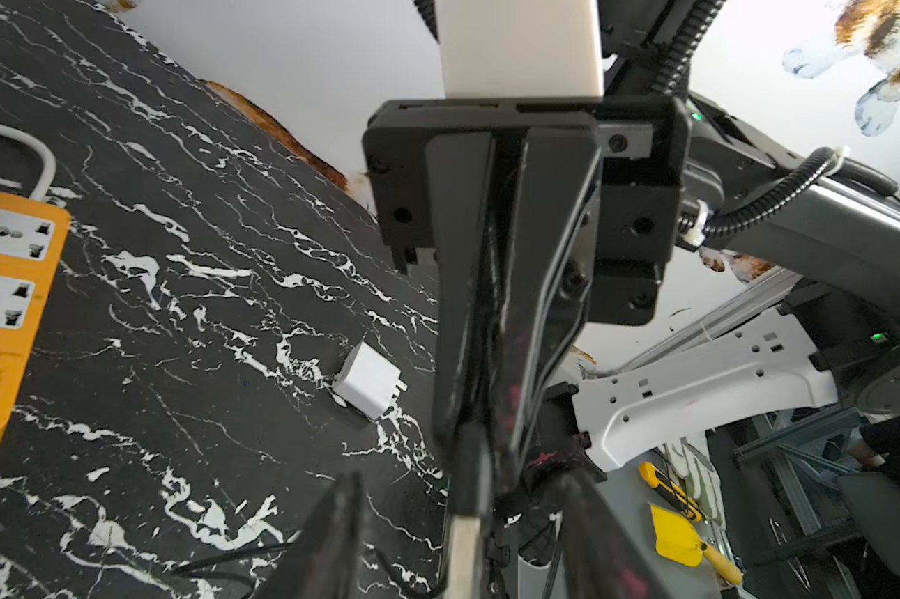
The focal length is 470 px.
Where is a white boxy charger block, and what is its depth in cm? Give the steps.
Position in the image: (369, 385)
Edges: (344, 363), (394, 401)
Span in the image = sqrt((394 - 344)**2 + (401 - 363)**2) = 63 px
Actual span ~ 6.0 cm
Depth = focal length * actual span / span in the image = 470 * 6.0 / 63 = 44.8 cm
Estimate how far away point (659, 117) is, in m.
0.130
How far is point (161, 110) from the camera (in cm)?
51.1
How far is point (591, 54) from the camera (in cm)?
12.6
